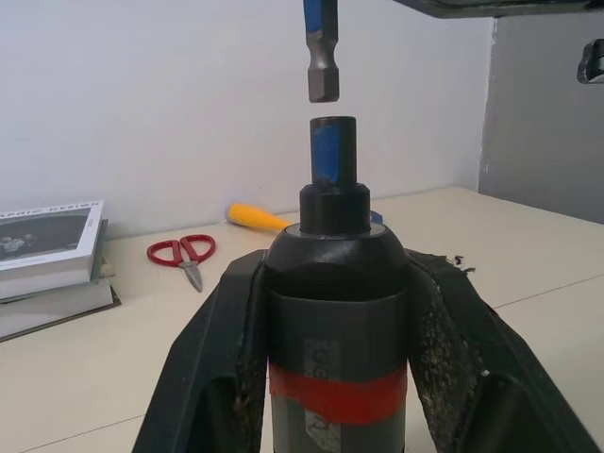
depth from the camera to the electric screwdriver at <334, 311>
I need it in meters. around 0.08 meters
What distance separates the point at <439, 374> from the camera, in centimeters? around 7 centimeters
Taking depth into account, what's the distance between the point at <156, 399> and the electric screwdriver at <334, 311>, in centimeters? around 4 centimeters
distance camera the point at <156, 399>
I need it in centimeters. around 6 centimeters
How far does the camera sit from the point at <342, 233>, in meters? around 0.08 meters
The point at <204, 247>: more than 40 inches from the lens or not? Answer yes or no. no
